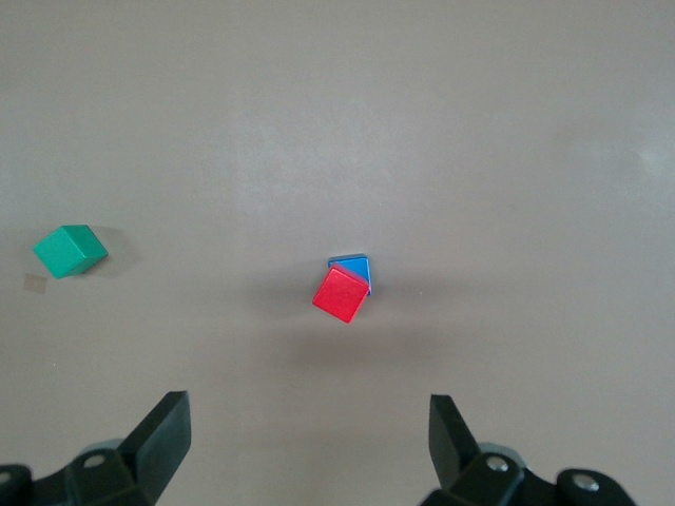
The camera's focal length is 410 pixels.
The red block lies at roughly 46.2 centimeters from the camera.
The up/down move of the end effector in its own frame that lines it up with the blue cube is 0.6 centimeters up.
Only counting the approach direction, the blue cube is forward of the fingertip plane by 34.4 centimeters.
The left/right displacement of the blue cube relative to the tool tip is 3.2 centimeters to the right.
